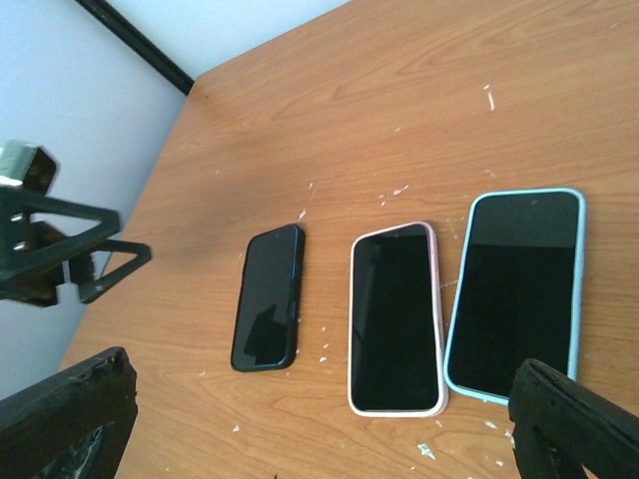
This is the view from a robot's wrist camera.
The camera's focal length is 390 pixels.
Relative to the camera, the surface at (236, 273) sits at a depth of 0.457 meters.
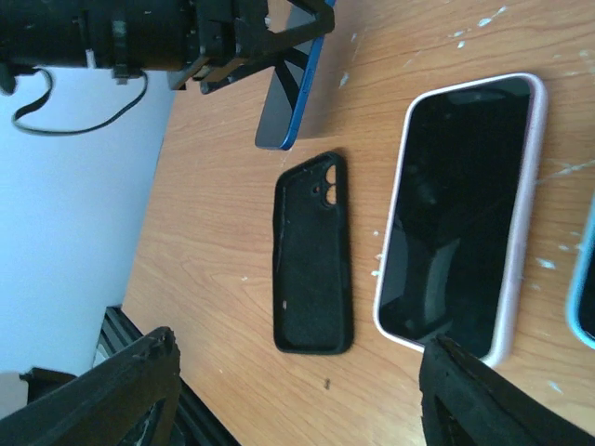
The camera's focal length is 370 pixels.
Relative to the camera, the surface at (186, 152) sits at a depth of 0.538 meters.
